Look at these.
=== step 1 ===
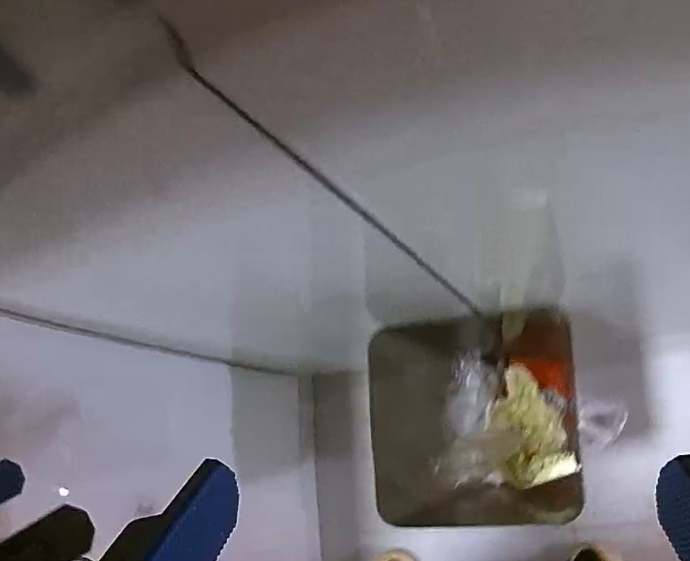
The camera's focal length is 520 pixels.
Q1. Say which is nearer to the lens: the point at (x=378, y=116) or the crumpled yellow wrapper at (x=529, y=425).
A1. point at (x=378, y=116)

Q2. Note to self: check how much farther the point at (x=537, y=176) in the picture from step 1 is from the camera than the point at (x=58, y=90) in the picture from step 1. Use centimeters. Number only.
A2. 6.3

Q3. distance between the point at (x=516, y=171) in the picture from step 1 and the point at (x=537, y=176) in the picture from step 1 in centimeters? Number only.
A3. 1.1

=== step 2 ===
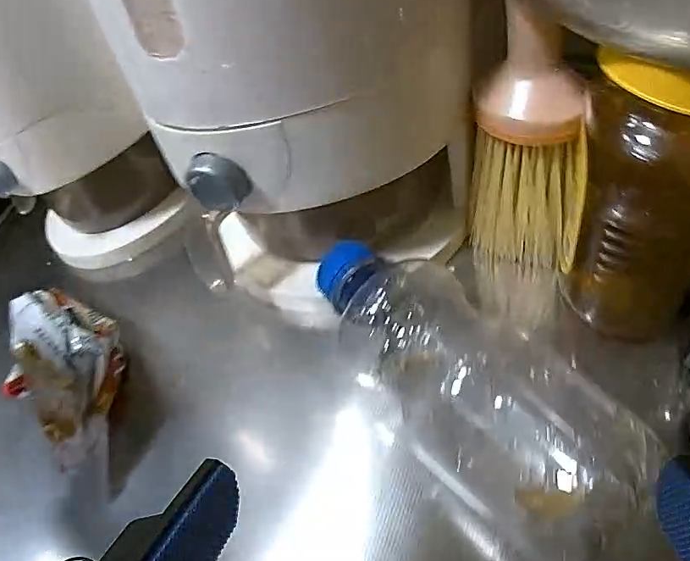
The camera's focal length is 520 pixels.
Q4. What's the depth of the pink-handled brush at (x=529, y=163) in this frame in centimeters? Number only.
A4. 20.7

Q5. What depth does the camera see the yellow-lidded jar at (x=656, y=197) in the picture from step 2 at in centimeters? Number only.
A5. 15.3

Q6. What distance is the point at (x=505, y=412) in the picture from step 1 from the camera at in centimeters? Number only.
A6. 44.2

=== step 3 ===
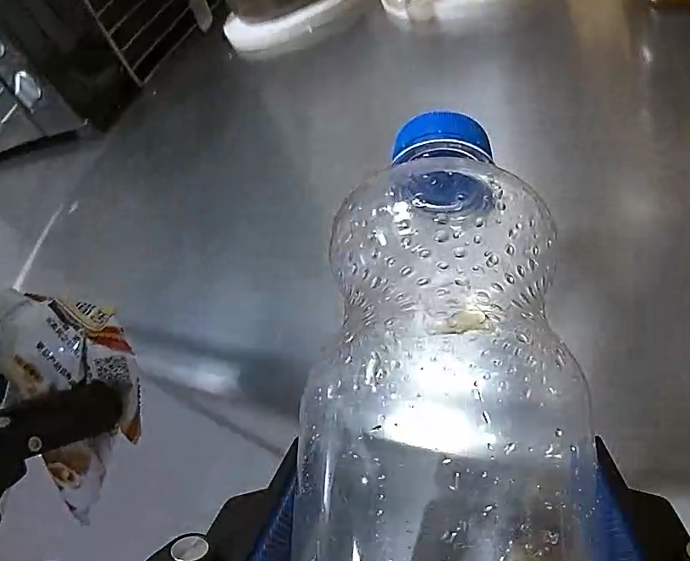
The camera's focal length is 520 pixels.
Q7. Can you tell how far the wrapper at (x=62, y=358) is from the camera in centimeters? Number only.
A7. 16.7

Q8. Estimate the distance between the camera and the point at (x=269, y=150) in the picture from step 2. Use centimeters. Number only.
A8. 17.9

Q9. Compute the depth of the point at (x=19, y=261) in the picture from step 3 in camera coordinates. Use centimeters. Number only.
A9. 41.7

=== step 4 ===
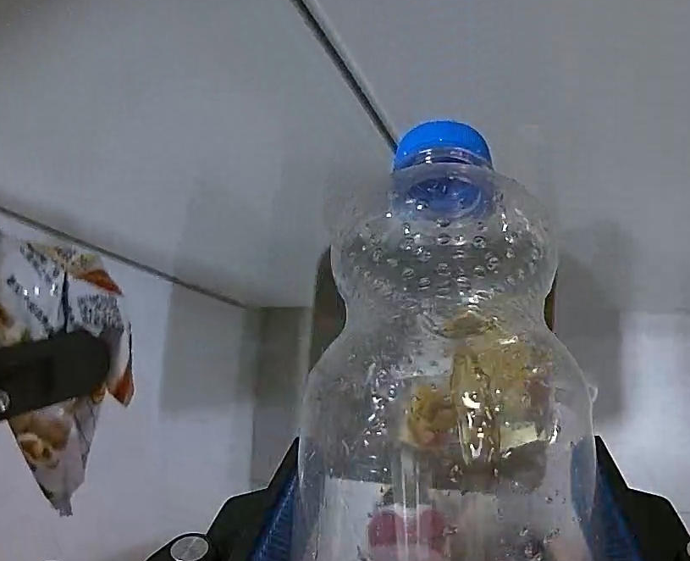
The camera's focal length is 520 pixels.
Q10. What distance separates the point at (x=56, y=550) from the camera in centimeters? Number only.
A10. 43.1

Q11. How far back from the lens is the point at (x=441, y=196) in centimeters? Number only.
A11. 11.9

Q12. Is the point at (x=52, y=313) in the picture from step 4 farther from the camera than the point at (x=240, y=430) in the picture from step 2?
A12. no

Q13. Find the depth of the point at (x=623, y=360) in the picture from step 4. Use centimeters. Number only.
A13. 62.0

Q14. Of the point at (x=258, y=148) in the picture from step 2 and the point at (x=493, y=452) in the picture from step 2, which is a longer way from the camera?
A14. point at (x=258, y=148) in the picture from step 2

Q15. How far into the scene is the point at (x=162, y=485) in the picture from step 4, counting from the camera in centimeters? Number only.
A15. 59.8

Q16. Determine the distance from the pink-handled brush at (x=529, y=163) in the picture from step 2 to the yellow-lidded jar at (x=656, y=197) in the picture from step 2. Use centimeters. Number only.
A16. 6.4

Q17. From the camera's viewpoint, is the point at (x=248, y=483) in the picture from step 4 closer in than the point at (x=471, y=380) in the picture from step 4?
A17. no

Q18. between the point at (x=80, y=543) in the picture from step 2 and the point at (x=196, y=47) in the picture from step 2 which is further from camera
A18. point at (x=80, y=543) in the picture from step 2

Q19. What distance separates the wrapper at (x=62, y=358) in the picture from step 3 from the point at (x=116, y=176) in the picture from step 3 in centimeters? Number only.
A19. 28.2

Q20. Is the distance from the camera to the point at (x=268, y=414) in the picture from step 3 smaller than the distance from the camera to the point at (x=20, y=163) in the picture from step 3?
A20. yes

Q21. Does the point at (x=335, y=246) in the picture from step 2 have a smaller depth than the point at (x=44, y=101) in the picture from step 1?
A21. no

